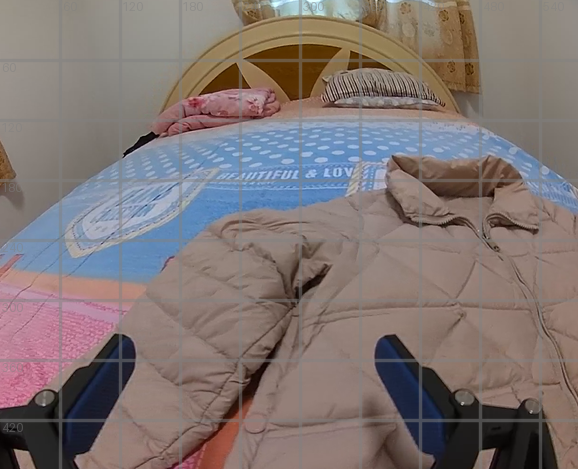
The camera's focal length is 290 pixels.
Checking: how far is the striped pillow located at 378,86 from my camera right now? 124.1 cm
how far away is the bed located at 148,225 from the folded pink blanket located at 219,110 88.8 cm
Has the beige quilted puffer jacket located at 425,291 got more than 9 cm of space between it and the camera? yes
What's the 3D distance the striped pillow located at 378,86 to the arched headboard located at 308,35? 53.2 cm
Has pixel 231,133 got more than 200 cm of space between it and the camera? no
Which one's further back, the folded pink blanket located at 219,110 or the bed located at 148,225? the folded pink blanket
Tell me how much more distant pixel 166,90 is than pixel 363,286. 141.2 cm
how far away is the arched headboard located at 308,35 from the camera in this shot 136.2 cm
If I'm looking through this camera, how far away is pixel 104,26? 136.0 cm
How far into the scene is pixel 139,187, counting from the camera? 64.2 cm
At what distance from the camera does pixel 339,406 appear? 14.7 cm
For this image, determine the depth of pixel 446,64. 132.9 cm
